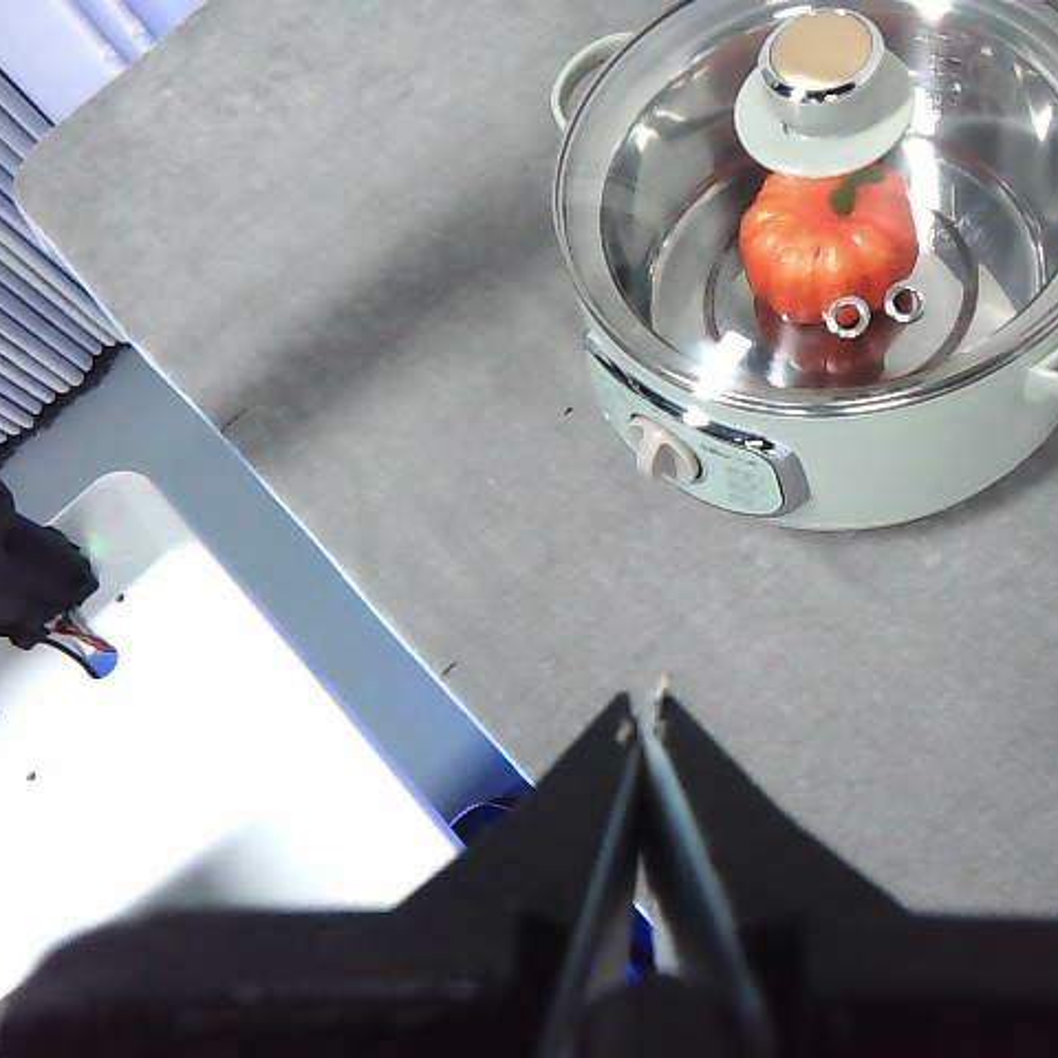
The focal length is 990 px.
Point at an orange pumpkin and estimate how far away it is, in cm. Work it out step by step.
Position in the image: (825, 241)
Endpoints: (743, 256), (913, 228)
Apparent size = √((913 - 743)² + (256 - 228)²) = 172 px
Actual size ≈ 7.6 cm
Depth = focal length × actual size / apparent size = 990 × 7.6 / 172 = 43.7 cm
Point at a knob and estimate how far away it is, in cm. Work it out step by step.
Position in the image: (662, 457)
Endpoints: (626, 431), (694, 480)
Apparent size = √((694 - 626)² + (480 - 431)²) = 84 px
Actual size ≈ 3.8 cm
Depth = focal length × actual size / apparent size = 990 × 3.8 / 84 = 44.8 cm
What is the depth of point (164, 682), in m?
0.544
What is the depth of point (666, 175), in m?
0.502
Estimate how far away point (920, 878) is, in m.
0.432
